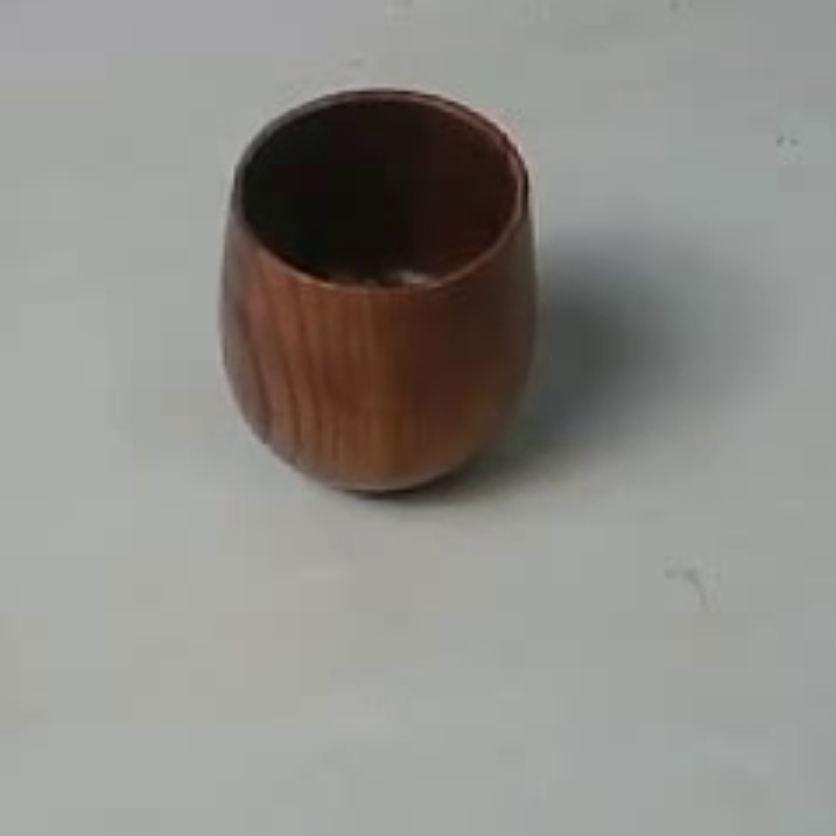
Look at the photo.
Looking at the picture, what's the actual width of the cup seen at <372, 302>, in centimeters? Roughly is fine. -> That'd be about 7 cm.
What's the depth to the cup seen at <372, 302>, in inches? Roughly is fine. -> 14 in or so.
